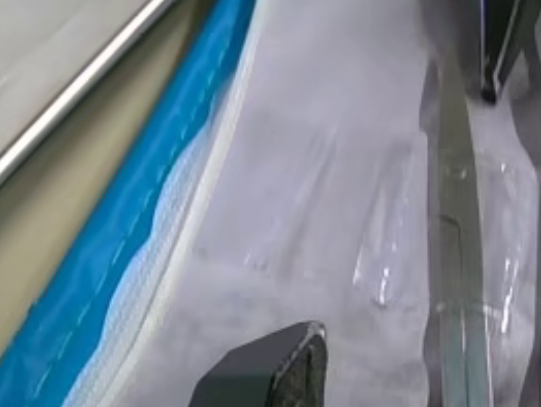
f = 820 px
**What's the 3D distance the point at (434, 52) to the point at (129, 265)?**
73 millimetres

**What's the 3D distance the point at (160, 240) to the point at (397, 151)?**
44 millimetres

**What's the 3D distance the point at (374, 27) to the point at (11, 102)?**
69 millimetres

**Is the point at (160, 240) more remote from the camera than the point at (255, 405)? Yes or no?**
yes

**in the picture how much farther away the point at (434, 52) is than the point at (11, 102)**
27 millimetres

